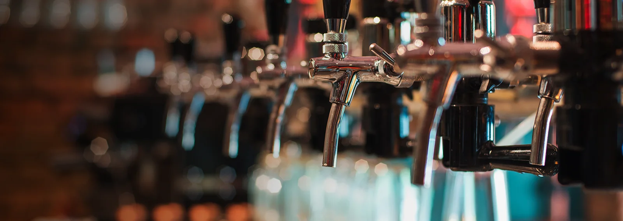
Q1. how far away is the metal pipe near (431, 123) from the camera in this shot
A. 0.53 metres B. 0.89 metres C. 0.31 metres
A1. B

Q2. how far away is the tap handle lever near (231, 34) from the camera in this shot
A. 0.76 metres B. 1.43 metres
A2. B

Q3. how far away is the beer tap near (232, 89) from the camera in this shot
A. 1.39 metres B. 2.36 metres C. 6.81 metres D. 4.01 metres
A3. A

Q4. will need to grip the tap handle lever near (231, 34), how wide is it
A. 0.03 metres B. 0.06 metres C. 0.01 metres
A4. A

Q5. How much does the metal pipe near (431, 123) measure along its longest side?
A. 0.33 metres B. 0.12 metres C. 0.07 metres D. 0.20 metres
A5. B

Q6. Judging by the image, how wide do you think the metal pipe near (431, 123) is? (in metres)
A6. 0.02 metres

